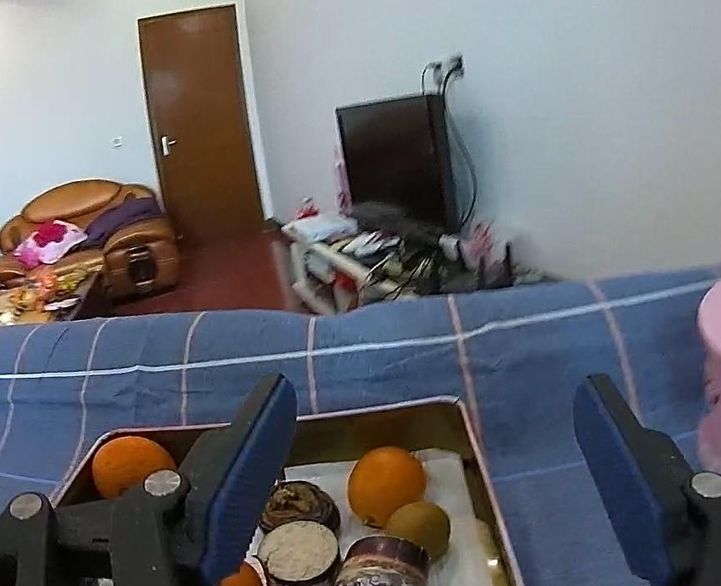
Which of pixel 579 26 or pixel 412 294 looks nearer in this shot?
pixel 579 26

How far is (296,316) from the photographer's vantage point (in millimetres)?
337

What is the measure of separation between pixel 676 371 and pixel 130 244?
130.64 inches

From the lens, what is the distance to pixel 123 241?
10.064 feet

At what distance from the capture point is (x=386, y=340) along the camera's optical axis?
0.985 feet

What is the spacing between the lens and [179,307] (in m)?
2.960

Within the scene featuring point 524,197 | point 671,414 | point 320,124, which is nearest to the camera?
point 671,414

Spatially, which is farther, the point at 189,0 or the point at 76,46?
the point at 189,0

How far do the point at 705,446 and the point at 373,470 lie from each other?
16.2cm

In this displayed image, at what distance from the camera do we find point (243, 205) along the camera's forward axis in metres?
4.421

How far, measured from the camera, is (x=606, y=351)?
26.2 cm

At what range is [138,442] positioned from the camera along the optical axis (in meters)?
0.241

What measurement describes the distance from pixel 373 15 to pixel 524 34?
0.951m

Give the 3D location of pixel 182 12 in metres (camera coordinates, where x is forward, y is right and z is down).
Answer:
(3.757, -1.646, -2.369)

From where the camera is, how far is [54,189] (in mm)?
3481

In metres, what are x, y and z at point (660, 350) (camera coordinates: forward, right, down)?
(0.254, 0.170, 0.037)

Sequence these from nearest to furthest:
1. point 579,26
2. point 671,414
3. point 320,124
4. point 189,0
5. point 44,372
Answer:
point 671,414 → point 44,372 → point 579,26 → point 320,124 → point 189,0

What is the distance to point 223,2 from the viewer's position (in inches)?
152.82

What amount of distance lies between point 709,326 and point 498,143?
133.5cm

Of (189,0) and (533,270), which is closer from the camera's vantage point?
(533,270)

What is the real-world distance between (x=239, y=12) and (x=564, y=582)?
474.1cm

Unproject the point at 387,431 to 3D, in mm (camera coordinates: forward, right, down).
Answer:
(254, 13, 71)

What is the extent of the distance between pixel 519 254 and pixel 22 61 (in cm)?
422.3
